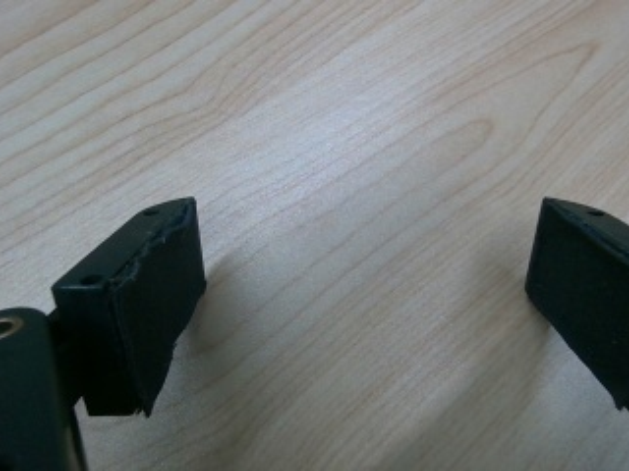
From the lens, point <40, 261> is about 4.3 in away.
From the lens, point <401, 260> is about 4.1 in away.
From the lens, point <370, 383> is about 3.7 in away.
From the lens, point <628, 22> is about 5.3 in away.
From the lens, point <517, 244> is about 4.1 in away.
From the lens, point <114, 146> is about 4.8 in away.
